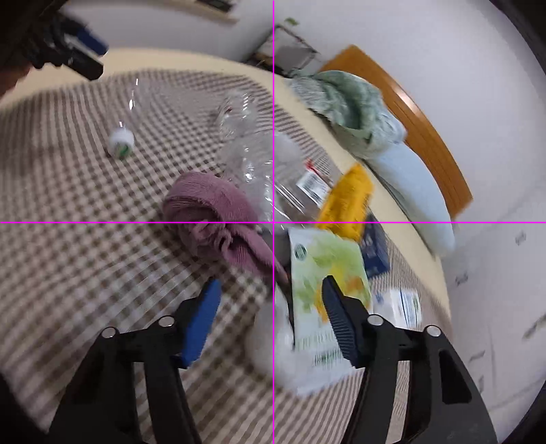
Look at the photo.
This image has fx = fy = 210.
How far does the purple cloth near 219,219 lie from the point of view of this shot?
14.9 centimeters
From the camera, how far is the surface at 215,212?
14.8 centimeters
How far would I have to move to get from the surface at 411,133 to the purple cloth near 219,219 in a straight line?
175.4 centimeters
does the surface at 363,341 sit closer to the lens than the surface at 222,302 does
Yes
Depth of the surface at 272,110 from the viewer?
46.7 centimeters
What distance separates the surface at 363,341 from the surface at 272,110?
52.5 centimeters
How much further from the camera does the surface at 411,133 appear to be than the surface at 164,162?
106.3 centimeters
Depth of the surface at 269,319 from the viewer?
15.2 centimeters
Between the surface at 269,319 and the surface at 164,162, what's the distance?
19.1 centimeters
